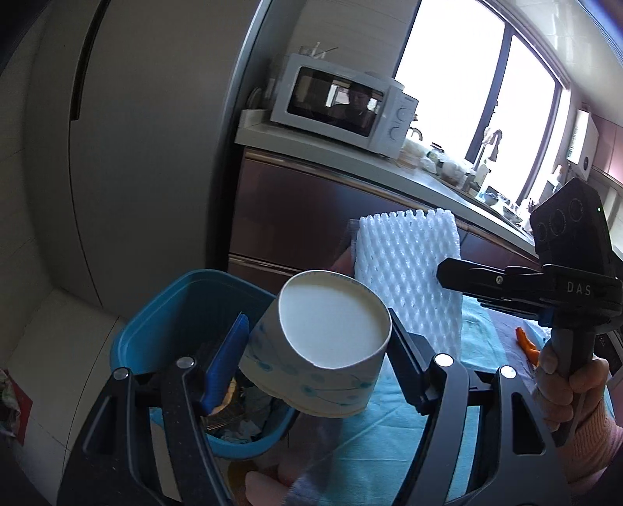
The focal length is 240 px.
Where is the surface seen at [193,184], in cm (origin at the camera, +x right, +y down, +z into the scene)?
(-27.5, -15.5, 48.3)

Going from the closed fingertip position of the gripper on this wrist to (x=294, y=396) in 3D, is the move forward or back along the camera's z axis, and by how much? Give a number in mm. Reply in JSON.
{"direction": "back", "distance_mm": 30}

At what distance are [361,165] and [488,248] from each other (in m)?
0.594

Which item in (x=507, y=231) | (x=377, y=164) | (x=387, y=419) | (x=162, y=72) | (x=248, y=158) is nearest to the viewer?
(x=387, y=419)

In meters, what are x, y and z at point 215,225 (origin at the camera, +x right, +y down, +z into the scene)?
(-0.267, -0.072, 0.610)

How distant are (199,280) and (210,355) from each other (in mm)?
240

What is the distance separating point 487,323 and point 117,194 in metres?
0.870

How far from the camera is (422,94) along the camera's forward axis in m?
1.005

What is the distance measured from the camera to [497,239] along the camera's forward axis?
0.711 m

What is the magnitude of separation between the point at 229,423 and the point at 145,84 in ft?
2.208

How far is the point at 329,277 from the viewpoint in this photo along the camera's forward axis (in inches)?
4.84

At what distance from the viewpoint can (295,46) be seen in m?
0.765

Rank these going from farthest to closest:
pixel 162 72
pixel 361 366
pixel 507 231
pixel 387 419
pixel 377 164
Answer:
1. pixel 507 231
2. pixel 377 164
3. pixel 162 72
4. pixel 387 419
5. pixel 361 366

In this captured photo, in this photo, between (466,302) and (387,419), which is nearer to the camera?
(387,419)

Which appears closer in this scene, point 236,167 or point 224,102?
point 224,102

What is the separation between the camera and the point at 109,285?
646 millimetres

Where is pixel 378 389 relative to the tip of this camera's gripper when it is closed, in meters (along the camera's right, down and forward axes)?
(0.054, 0.080, 0.041)

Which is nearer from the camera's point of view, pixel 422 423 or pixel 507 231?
pixel 422 423

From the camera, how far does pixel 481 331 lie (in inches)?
10.96

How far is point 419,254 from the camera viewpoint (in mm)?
151

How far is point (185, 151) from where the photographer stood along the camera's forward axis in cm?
44.0

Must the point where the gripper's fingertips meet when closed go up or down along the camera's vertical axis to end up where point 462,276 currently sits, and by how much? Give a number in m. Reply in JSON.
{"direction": "up", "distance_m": 0.019}

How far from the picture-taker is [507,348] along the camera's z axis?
0.849 feet

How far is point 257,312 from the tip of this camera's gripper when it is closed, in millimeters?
196

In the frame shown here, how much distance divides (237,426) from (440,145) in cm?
144.7

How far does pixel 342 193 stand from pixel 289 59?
0.468 m

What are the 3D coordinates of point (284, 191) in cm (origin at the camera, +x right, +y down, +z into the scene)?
(-7.6, -15.7, 60.3)
